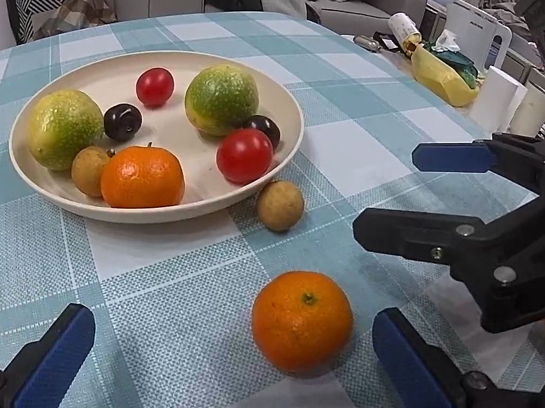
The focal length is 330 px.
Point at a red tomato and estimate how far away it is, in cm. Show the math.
Location: (242, 158)
Edge pixels: (220, 171), (269, 139)
Size in the image = sqrt((269 - 220)^2 + (171 - 139)^2) = 59 px
Actual size ≈ 3.2 cm
Depth = focal length * actual size / size in the image = 330 * 3.2 / 59 = 17.9 cm
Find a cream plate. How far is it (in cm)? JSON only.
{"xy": [107, 80], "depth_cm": 25.5}
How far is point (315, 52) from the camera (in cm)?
38.7
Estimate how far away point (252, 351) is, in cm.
13.1
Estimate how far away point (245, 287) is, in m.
0.153
